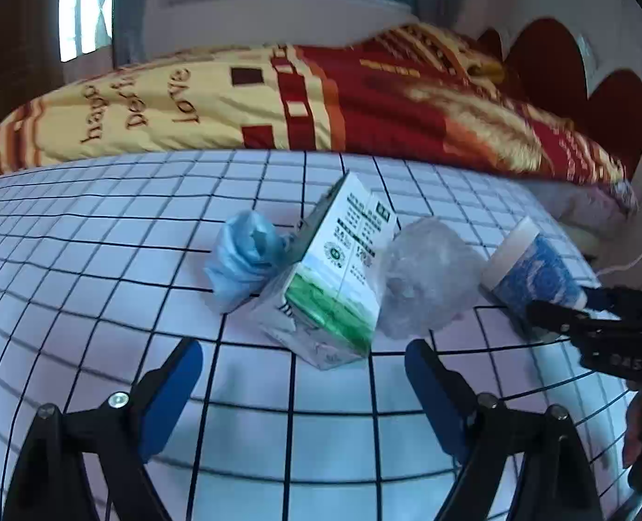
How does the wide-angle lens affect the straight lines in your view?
The grid lines look curved because of the lens distortion.
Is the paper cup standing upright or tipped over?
The paper cup is tipped over on its side.
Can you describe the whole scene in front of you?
Your dark gripper jaws are over a white surface with a black grid pattern, where a green-and-white carton, a crumpled blue wad, a crumpled whitish translucent wad and a blue-and-white paper cup lie close together. Behind them is a bright red and yellow patterned cover with writing on it, and another dark gripper reaches in from the right.
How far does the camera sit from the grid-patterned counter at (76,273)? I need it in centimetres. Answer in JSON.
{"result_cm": 17.3}
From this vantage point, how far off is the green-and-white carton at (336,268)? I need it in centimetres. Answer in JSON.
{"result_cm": 14.2}
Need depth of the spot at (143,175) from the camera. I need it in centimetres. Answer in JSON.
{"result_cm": 28.7}
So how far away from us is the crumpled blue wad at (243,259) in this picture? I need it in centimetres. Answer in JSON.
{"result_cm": 16.8}
